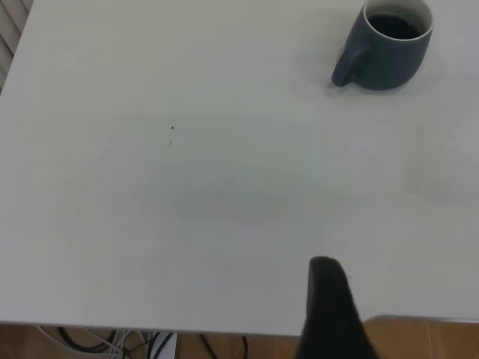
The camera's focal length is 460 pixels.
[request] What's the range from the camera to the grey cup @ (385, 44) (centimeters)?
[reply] 50.5cm
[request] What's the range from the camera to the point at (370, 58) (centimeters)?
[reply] 53.0cm
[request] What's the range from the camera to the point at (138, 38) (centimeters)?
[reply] 61.3cm
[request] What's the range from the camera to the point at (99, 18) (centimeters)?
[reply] 62.7cm
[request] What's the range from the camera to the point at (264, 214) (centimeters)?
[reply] 50.7cm
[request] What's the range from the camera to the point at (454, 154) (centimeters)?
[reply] 54.1cm
